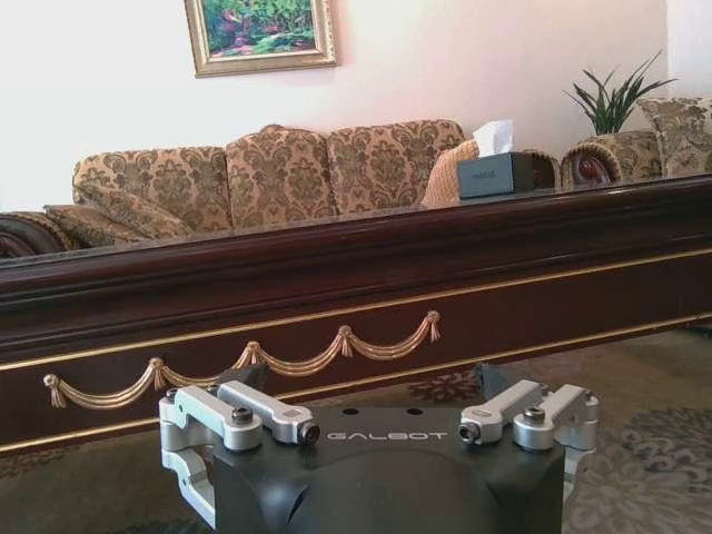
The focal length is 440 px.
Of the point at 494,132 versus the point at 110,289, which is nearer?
the point at 110,289

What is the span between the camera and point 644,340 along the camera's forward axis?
1.31m

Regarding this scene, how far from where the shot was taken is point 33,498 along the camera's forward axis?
915 mm

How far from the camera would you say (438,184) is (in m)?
2.04

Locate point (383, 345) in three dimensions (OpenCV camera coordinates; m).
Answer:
(0.039, 0.089, 0.520)

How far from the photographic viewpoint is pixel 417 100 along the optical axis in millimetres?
2568

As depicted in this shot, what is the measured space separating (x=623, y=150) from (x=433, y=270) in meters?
1.33

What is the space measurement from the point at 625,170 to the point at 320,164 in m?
1.36

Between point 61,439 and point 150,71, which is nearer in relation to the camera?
point 61,439

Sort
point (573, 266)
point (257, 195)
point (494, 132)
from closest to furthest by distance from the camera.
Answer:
1. point (573, 266)
2. point (494, 132)
3. point (257, 195)

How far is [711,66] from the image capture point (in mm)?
2531

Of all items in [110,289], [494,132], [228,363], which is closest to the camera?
[110,289]

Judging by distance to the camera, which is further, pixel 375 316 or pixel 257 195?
pixel 257 195

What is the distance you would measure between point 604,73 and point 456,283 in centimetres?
293.9

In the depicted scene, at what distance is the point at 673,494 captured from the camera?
69.2 centimetres

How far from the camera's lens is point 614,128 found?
2.46m

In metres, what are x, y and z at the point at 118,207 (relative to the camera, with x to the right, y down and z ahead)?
(-0.915, -0.249, 1.703)

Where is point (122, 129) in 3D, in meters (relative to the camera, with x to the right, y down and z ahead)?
(-1.240, -0.769, 2.348)

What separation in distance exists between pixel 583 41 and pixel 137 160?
2711 mm

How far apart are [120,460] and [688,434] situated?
1231mm

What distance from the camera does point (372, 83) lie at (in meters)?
2.52

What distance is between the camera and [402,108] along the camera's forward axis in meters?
2.56

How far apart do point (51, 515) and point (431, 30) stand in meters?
2.75
